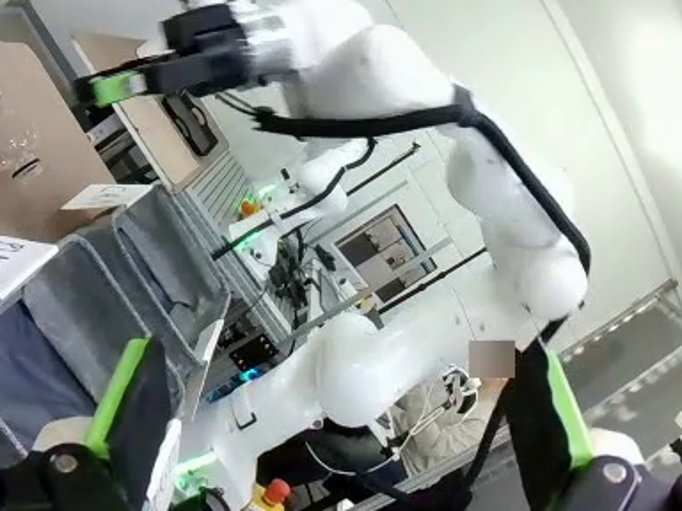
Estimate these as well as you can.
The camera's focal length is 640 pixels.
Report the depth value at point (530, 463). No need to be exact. approximately 13cm
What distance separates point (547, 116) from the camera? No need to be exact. approximately 356cm
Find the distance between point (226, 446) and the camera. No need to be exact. approximately 97cm
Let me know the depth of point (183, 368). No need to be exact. approximately 85cm
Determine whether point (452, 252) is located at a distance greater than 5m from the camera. no
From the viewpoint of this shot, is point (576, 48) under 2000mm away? no
